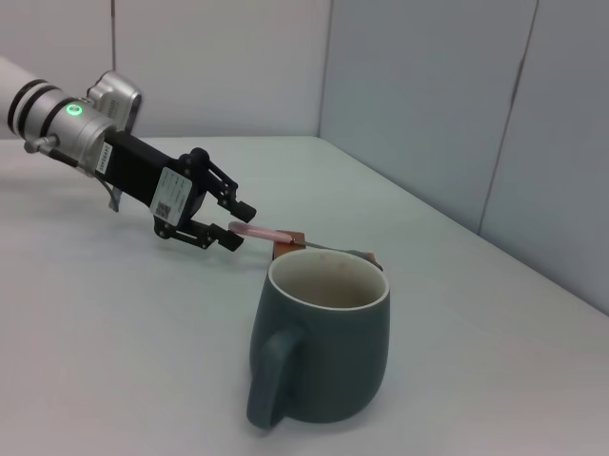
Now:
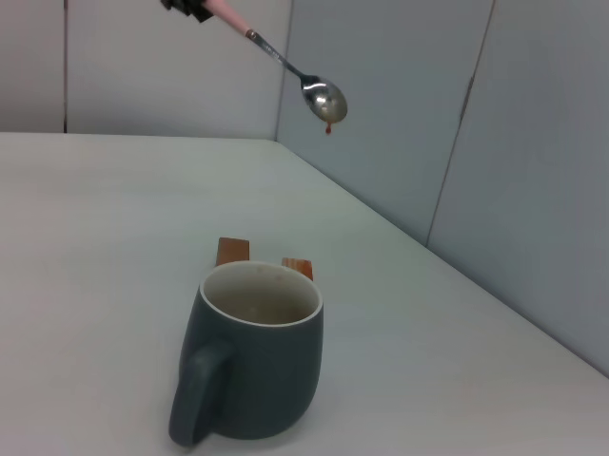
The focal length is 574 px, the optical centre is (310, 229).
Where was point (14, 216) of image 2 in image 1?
[79, 217]
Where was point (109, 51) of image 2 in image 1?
[156, 57]
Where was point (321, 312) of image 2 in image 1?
[388, 295]
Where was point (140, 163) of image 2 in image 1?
hidden
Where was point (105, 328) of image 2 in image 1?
[174, 320]
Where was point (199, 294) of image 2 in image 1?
[268, 282]
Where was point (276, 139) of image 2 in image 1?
[319, 135]
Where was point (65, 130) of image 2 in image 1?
hidden
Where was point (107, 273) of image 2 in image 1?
[170, 268]
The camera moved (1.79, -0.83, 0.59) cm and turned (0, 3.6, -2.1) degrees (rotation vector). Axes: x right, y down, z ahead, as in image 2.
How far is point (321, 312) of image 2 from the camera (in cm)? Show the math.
Match in image 1: (388, 295)
Lens distortion: small
Corrected for the turn = (388, 295) rotated by (0, -3.6, 2.1) degrees = (349, 297)
Parallax in x = 349 - 321 = 28 px
Pixels from centre = 349 - 310 = 39 px
Depth = (focal length · move right - pixels from centre · move ahead) / parallax = (574 · 1.79 - 39 · 0.59) / 28 = (1027.46 - 23.01) / 28 = 1004.45 / 28 = 35.9 cm
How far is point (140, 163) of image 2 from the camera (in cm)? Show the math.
Match in image 1: hidden, so can't triangulate
Depth by eye ≈ 79.0 cm
